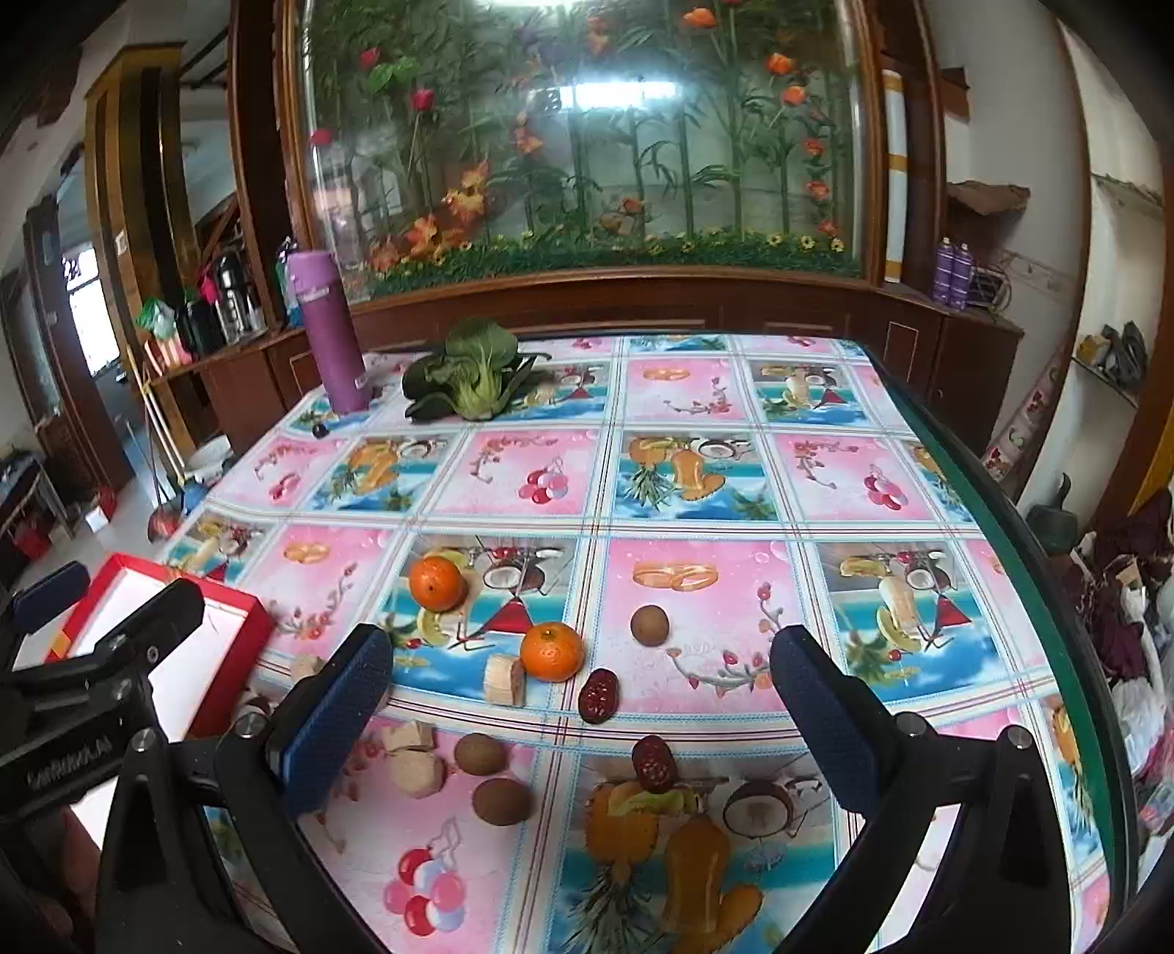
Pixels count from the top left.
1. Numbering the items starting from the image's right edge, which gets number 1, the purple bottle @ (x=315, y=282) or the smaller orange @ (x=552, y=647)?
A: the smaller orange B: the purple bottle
A
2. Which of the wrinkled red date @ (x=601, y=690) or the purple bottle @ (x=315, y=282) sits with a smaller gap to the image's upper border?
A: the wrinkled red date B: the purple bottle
B
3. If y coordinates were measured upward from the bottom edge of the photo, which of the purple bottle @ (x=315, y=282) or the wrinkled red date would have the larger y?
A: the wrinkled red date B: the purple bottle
B
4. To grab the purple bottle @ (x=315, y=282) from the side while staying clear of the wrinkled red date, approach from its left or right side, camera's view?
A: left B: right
A
